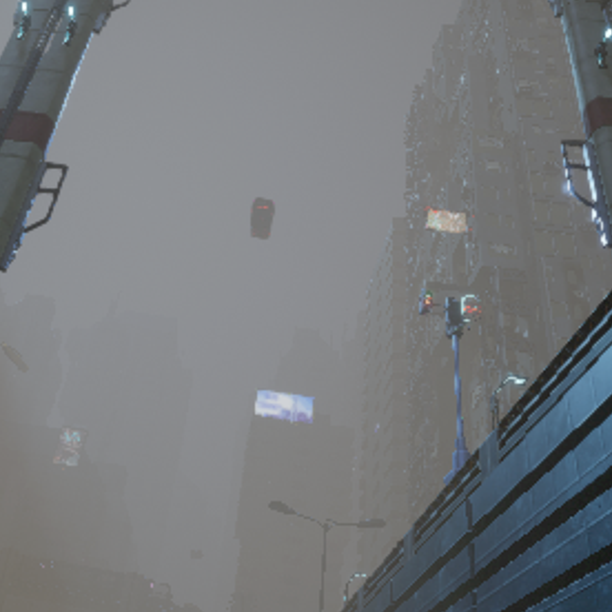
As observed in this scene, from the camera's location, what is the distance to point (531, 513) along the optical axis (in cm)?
1259

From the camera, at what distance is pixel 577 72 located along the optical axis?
21.5 meters

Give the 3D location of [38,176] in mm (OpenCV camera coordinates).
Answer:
(-6486, -3127, 16280)

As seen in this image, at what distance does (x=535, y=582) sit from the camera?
12.0m

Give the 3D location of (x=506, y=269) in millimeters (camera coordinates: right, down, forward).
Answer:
(13462, -2417, 55468)

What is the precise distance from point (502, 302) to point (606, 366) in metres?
43.2

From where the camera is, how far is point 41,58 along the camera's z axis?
18.6m

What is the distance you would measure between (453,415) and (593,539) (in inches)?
2174

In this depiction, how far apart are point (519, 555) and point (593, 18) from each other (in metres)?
16.2

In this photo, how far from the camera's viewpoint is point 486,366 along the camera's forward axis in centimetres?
5302

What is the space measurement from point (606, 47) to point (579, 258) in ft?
114

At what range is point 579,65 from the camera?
21.4m

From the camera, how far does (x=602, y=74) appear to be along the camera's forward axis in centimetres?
2094

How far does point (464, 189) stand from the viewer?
61.8 m

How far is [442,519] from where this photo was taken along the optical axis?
18355 mm

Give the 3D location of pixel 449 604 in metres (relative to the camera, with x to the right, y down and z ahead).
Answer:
(2.86, 6.41, 15.87)

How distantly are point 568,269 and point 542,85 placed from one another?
66.7 ft

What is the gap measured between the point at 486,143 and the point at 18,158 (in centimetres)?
5278
